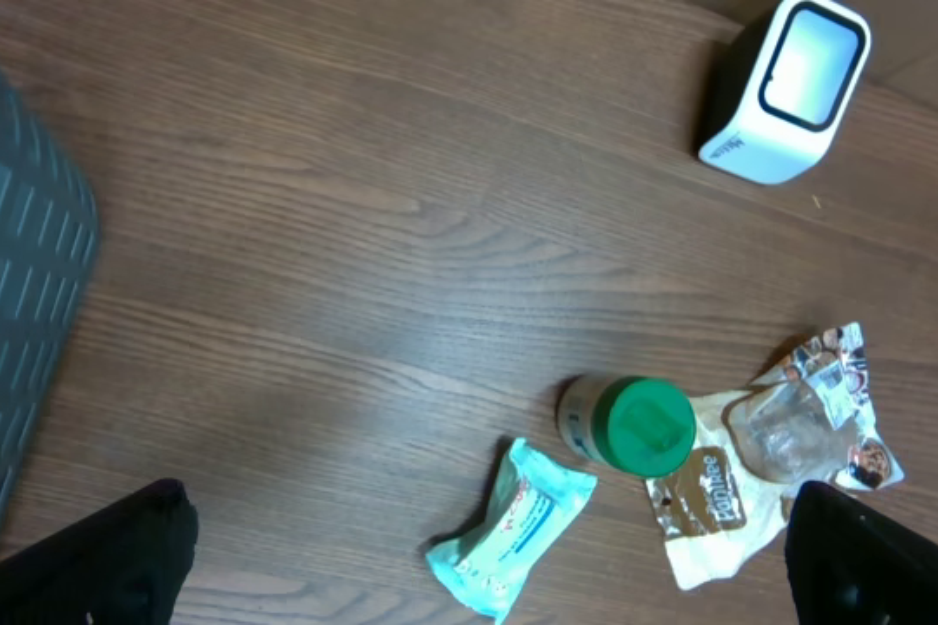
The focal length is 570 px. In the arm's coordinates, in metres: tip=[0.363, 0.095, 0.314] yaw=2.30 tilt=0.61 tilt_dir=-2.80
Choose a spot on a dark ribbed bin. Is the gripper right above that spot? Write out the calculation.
Dark ribbed bin: pixel (6, 236)
Going straight down, the gripper lands at: (353, 404)
Gap right in the picture ≈ -0.163 m
Gap up in the picture ≈ 0.082 m
Picture right, in the arm's axes = (cos(yaw), sin(yaw)) = (cos(2.30), sin(2.30)) = (-0.666, 0.746)
Picture up, in the arm's axes = (-sin(yaw), cos(yaw)) = (-0.746, -0.666)
Move = gap right · picture right + gap up · picture up = -0.163 · (-0.666, 0.746) + 0.082 · (-0.746, -0.666) = (0.047, -0.176) m
Goal = tip + move = (0.363, 0.095) + (0.047, -0.176) = (0.410, -0.081) m
Distance to move = √(0.047² + (-0.176)²) = 0.182 m
Lined up (within 0.02 m)? 0.182 ≥ 0.02, so no
